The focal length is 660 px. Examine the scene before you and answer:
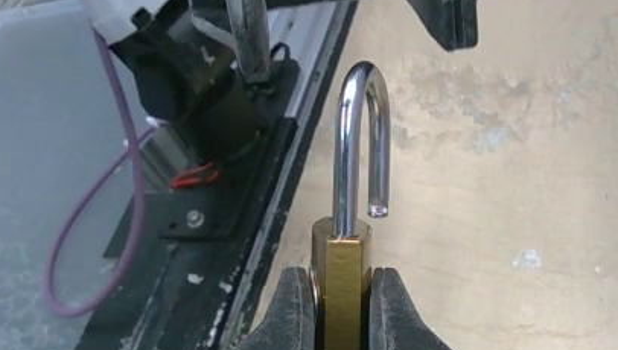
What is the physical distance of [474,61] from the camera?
0.542m

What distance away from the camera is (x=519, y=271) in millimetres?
397

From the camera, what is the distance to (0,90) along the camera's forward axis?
2.639 feet

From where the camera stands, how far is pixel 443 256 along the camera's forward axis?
42.7cm

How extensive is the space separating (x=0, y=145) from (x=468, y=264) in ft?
1.742

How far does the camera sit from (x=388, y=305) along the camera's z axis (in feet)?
0.370

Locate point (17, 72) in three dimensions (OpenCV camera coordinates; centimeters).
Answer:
(-34.8, -12.2, 82.2)

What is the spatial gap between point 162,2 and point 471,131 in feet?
0.772

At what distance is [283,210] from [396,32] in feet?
0.690

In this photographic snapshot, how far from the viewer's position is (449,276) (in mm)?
414

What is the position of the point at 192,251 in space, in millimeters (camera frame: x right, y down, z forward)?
(-88, 59, 510)

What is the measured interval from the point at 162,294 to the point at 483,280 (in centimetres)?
23.5

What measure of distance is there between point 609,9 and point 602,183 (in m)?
0.181

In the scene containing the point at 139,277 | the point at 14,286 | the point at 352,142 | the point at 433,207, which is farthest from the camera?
the point at 14,286

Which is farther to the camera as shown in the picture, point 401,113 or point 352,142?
point 401,113

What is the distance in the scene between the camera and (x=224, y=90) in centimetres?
51.3

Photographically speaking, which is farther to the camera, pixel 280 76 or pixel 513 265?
pixel 280 76

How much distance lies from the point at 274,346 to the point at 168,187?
47.8 centimetres

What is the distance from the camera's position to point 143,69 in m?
0.464

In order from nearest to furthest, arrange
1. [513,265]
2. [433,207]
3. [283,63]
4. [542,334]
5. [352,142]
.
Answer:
[352,142] → [542,334] → [513,265] → [433,207] → [283,63]

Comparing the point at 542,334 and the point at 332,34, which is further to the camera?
the point at 332,34

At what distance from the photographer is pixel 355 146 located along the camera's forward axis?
0.409ft

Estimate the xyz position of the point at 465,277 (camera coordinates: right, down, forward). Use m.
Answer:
(0.099, 0.065, 0.410)
